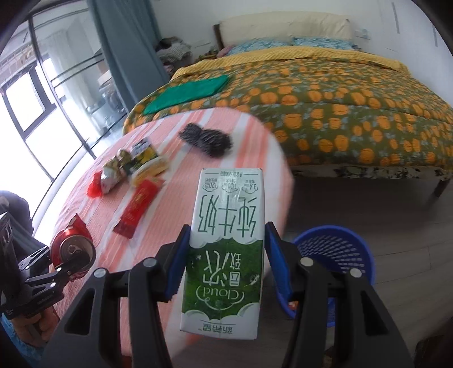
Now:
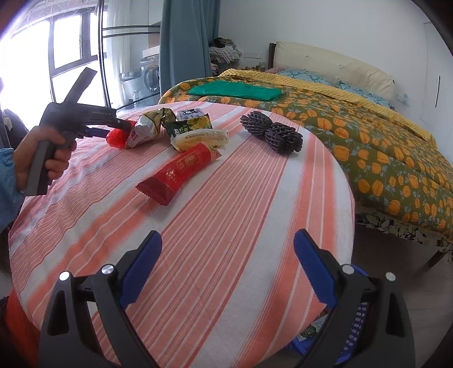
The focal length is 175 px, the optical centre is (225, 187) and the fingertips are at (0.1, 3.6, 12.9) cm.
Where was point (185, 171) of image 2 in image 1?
[139, 207]
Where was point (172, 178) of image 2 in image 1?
[130, 218]
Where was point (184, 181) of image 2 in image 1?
[142, 213]
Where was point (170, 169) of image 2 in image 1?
[128, 211]
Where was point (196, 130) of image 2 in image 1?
[144, 164]
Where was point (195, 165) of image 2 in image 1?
[145, 199]
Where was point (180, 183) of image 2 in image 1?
[138, 217]
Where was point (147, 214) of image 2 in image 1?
[126, 245]
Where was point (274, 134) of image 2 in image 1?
[203, 143]
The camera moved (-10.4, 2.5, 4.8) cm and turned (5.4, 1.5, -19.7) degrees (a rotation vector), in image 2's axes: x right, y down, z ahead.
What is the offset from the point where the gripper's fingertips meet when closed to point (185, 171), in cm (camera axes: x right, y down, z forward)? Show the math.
Same point in image 1: (139, 207)
Lens distortion: too large to triangulate
Depth by eye ≈ 19.8 cm
Right of the camera = (x - centre x) · depth / focal length = (185 - 225) · 19.8 / 175 = -4.5 cm
Down from the camera = (y - centre y) · depth / focal length = (171 - 187) · 19.8 / 175 = -1.8 cm
From the fingertips = (right, down, depth) - fingertips = (-4.5, -1.8, 19.8) - (0.1, 3.6, 12.9) = (-4.6, -5.4, 6.9) cm
Would closing now pinch that exact spot? no
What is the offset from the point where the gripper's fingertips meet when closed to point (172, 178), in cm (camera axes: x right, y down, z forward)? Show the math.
Same point in image 1: (130, 218)
Lens distortion: too large to triangulate
Depth by eye ≈ 17.9 cm
Right of the camera ≈ -5.6 cm
Down from the camera ≈ -1.0 cm
From the fingertips = (right, down, depth) - fingertips = (-5.6, -1.0, 17.9) - (0.1, 3.6, 12.9) = (-5.7, -4.6, 5.0) cm
Would closing now pinch that exact spot? no
